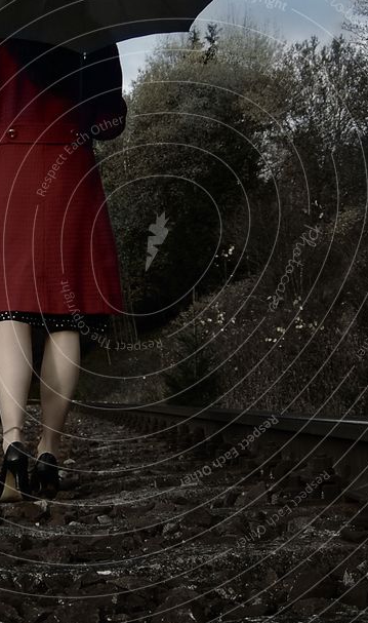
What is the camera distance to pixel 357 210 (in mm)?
9533

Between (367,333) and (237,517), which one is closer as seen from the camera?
(237,517)

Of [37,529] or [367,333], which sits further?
[367,333]

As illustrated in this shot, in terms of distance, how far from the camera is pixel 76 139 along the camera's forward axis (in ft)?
10.3

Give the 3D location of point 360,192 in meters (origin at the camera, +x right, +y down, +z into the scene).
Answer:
(1.74, -1.17, 9.87)

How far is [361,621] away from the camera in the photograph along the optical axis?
5.44 ft

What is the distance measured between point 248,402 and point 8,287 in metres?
6.98

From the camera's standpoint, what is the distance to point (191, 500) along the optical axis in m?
3.34

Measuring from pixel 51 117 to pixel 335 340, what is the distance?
20.2ft

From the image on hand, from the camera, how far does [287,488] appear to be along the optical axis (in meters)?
3.45

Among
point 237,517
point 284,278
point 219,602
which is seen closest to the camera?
point 219,602

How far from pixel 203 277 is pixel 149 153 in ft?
11.1

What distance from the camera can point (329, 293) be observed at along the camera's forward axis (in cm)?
1003

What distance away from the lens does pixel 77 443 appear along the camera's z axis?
7.82 meters

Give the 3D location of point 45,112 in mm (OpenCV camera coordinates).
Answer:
(-434, -624, 3106)

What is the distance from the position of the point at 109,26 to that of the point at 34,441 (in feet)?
18.4

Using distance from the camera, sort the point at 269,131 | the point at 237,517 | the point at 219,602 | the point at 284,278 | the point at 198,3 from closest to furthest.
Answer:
the point at 219,602 < the point at 237,517 < the point at 198,3 < the point at 284,278 < the point at 269,131

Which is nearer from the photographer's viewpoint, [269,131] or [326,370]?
[326,370]

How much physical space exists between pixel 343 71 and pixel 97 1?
7930 millimetres

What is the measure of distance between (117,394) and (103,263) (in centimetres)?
1776

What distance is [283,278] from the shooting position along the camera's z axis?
11577 mm

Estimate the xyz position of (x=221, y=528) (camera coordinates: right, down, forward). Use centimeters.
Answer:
(10, 57, 266)

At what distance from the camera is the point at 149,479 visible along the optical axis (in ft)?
13.4
